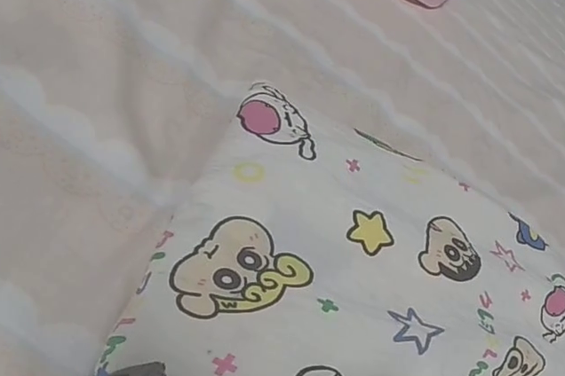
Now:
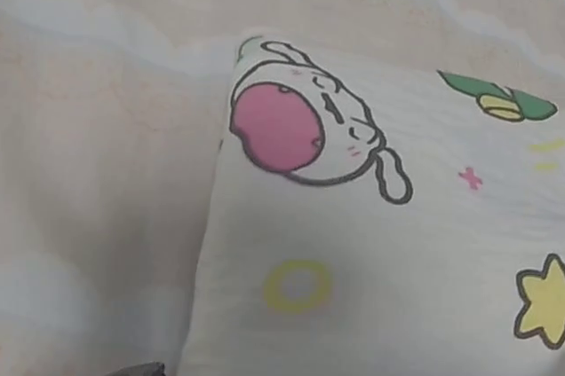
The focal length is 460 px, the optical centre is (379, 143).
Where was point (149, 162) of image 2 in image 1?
[190, 125]
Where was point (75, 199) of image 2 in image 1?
[150, 126]
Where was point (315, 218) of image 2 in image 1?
[266, 158]
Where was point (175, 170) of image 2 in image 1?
[202, 133]
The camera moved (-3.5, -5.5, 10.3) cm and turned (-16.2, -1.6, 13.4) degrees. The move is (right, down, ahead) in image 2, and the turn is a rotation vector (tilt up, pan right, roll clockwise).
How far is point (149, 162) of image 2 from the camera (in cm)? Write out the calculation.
Same point in image 1: (190, 125)
Lens distortion: too large to triangulate
Depth ≈ 11.5 cm
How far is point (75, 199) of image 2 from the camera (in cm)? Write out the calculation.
Same point in image 1: (150, 126)
Lens distortion: too large to triangulate
Depth ≈ 10.1 cm
